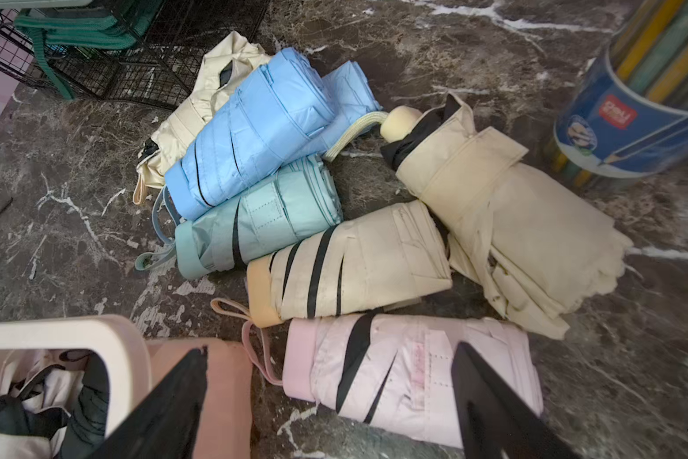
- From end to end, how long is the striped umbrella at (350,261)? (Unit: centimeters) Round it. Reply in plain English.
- Measured along its longest side, the striped umbrella at (350,261) is about 16 centimeters.
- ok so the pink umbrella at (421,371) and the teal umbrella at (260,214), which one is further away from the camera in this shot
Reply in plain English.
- Comparing the pink umbrella at (421,371) with the teal umbrella at (260,214), the object at greater depth is the teal umbrella.
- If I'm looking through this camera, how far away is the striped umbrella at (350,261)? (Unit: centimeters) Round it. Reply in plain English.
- The striped umbrella at (350,261) sits 21 centimeters from the camera.
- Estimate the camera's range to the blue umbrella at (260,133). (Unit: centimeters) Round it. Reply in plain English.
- From the lens, the blue umbrella at (260,133) is about 23 centimeters away.
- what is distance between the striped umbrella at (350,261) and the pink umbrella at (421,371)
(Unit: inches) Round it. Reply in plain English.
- The vector from the striped umbrella at (350,261) to the pink umbrella at (421,371) has a length of 3 inches.
